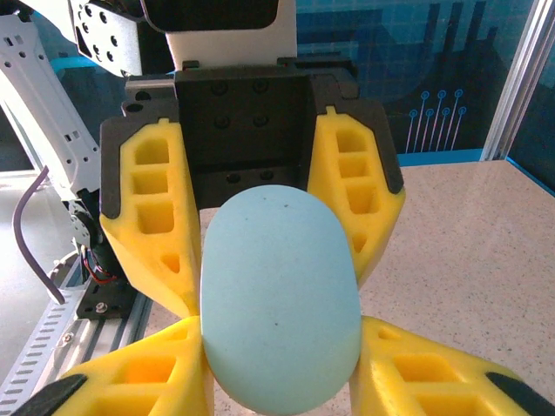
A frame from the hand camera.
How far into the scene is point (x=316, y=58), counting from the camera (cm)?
Maybe 14.8 cm.
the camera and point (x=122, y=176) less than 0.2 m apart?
Yep
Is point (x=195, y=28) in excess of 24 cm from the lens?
Nope
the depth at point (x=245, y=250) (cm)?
Looks like 8.8 cm.
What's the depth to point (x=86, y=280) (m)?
I'd say 0.505 m.
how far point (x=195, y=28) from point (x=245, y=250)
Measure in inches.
Roughly 2.9 in.
